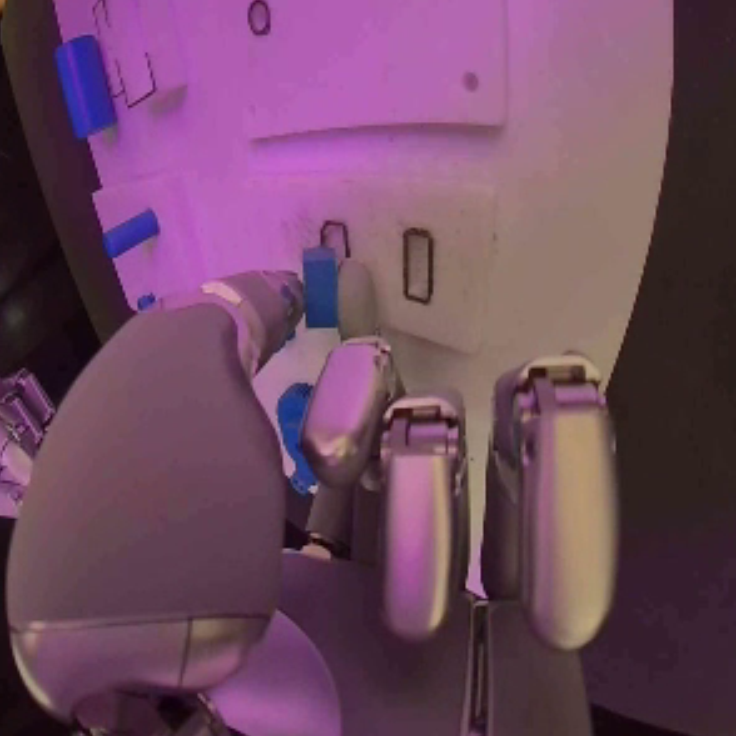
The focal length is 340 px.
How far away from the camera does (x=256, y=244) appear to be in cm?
16.8

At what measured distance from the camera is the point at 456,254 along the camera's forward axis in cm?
12.0

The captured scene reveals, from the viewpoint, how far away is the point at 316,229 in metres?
0.143

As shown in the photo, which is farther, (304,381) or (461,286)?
(304,381)

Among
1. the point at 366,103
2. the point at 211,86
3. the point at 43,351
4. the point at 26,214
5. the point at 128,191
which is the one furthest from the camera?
the point at 43,351

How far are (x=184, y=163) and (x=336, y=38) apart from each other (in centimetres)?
12.5

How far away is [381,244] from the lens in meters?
0.132

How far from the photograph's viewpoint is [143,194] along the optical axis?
189 mm

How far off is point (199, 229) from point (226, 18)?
11.1 cm

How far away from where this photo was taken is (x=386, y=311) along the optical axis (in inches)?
5.77

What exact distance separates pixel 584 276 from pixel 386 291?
77 millimetres

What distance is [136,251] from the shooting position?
0.750 feet

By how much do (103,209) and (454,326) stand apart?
0.297 meters

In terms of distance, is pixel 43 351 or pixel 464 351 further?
pixel 43 351

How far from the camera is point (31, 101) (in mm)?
232

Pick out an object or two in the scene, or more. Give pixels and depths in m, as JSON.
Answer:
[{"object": "small blue peg", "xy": [321, 289], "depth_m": 0.136}]

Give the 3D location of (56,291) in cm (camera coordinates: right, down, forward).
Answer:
(-90.6, -18.4, 71.1)

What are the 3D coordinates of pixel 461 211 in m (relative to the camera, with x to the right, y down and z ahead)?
(0.033, -0.042, 0.112)
